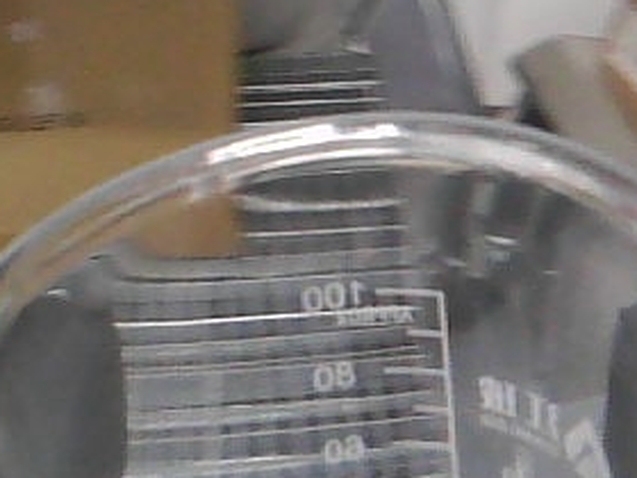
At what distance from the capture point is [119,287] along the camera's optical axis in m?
0.116

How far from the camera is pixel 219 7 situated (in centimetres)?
117.9

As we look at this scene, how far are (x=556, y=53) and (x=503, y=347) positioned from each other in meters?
1.466

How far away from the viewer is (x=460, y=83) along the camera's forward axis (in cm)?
171.7

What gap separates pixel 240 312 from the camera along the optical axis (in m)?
0.133

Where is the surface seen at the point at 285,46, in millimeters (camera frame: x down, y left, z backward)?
(-312, 55, -1814)

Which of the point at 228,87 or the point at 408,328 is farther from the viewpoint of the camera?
the point at 228,87

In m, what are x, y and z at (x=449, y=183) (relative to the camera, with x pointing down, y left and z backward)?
(-0.006, -0.013, -0.115)

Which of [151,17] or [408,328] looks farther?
[151,17]

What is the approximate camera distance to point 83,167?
4.220 feet

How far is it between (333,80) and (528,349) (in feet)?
5.360

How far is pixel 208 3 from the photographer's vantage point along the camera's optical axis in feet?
3.854

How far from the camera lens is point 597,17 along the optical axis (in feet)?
5.652

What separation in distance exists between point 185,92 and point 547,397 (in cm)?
115.2

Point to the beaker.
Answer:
[381,365]

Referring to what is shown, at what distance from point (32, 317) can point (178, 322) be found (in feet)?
0.077

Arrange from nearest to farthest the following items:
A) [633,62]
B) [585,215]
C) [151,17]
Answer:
[585,215], [151,17], [633,62]

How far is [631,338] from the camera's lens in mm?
107
